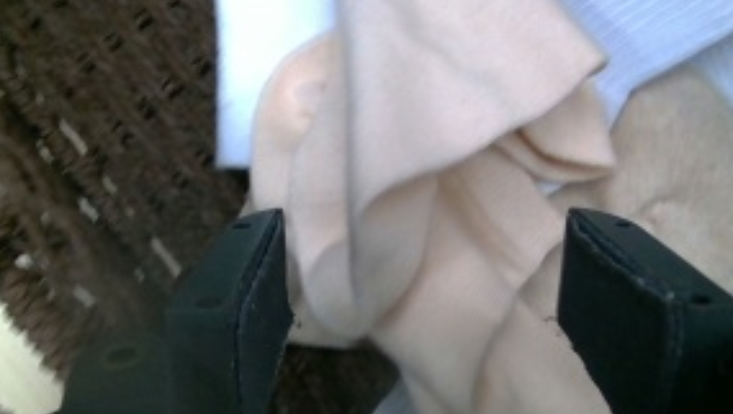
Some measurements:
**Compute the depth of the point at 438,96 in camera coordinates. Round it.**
13 cm.

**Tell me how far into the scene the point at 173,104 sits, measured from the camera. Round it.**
19 cm.

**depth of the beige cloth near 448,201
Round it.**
14 cm.

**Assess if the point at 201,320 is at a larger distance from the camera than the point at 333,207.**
No.

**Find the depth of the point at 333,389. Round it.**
18 cm.

